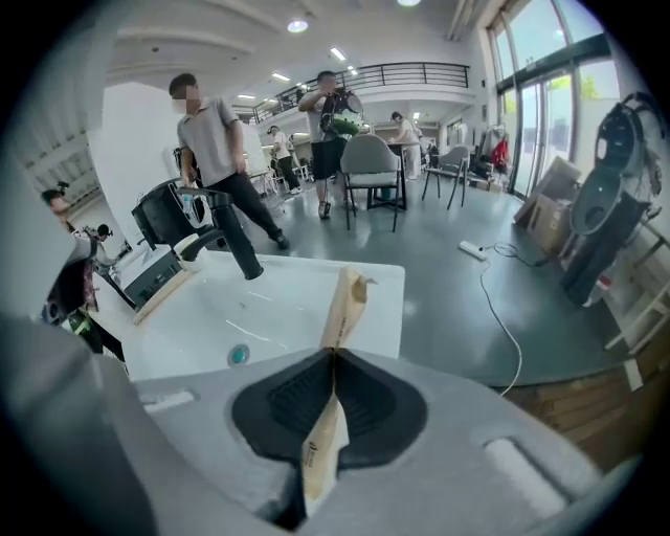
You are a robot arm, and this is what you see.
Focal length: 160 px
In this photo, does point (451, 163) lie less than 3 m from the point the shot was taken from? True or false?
true
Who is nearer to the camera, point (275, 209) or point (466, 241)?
point (466, 241)
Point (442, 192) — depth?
2.29 m
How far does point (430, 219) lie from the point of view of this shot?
1.50 m
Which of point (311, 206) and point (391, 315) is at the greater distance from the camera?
point (311, 206)
